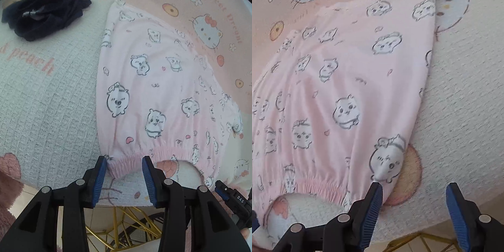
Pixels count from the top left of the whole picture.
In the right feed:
**Question:** Distance of the surface at (306, 52) from the lens?
[a] 292 millimeters
[b] 144 millimeters
[c] 101 millimeters
[d] 205 millimeters
**Answer:** [a] 292 millimeters

**Question:** The surface at (343, 223) and the surface at (415, 45): how much farther off is the second one?
[a] 158 millimeters
[b] 111 millimeters
**Answer:** [b] 111 millimeters

**Question:** Hey, which is nearer the camera, the surface at (497, 125) or the surface at (412, 33)?
[a] the surface at (412, 33)
[b] the surface at (497, 125)
**Answer:** [b] the surface at (497, 125)

